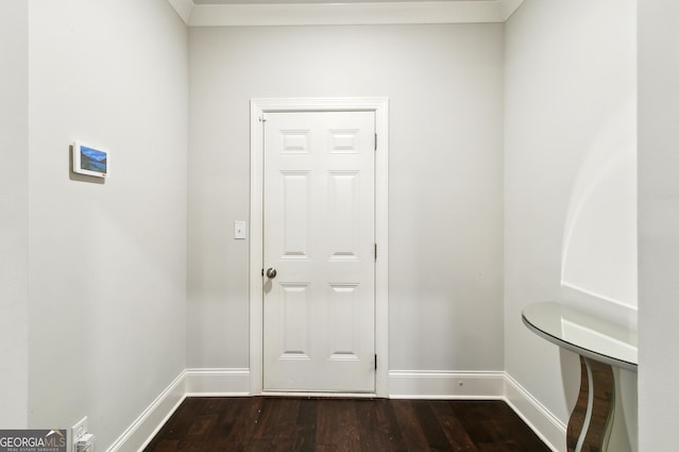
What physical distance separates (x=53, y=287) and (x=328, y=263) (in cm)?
143

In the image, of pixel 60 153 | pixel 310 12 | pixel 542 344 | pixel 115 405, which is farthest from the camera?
pixel 310 12

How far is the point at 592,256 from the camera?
4.50 ft

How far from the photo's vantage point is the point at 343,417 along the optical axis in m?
1.85

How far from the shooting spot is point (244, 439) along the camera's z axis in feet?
5.45

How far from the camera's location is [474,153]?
2.10 meters

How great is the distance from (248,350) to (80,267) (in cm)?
122

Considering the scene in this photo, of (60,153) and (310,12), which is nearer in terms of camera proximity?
(60,153)

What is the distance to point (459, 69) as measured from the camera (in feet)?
6.85

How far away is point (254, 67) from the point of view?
2.09 meters

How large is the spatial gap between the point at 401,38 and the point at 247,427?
276cm

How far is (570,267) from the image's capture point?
1504 mm

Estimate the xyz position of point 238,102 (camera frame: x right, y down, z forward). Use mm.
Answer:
(-727, -889, 2097)

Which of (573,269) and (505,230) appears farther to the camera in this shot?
(505,230)

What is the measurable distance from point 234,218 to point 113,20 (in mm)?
1221

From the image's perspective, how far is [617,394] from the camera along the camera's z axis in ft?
3.64

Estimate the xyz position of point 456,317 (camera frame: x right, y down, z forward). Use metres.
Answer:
(0.84, 0.66, 2.10)

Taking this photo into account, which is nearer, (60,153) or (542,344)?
(60,153)

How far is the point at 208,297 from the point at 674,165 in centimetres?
230

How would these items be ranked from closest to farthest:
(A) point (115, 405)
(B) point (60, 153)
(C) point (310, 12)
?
1. (B) point (60, 153)
2. (A) point (115, 405)
3. (C) point (310, 12)

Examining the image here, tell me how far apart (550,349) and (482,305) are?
505 millimetres

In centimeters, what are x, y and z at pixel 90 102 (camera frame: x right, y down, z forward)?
(-108, -53, 126)

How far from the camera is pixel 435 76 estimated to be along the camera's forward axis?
209cm
